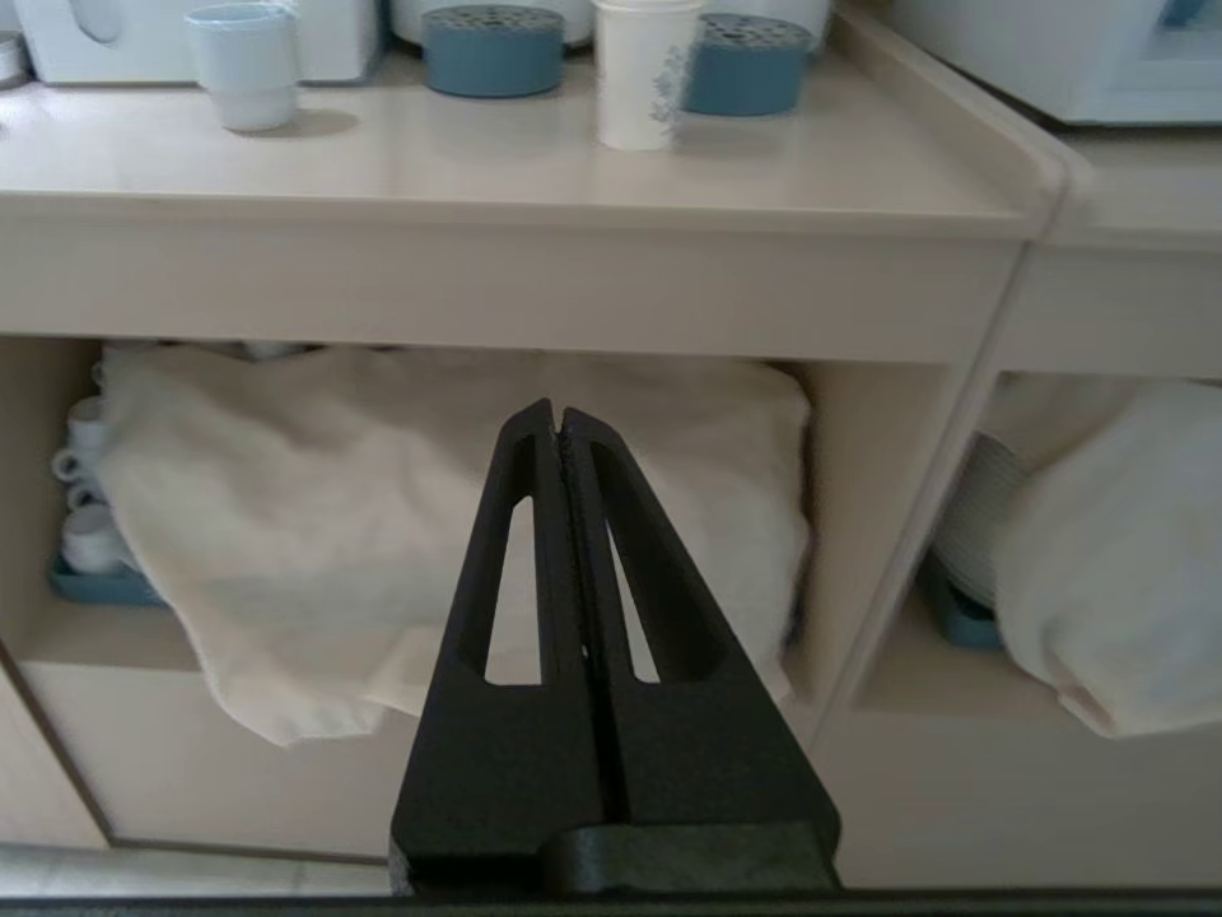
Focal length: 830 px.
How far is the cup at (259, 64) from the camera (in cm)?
56.7
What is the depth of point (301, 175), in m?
0.53
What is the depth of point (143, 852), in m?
1.07
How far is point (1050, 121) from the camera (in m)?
0.62
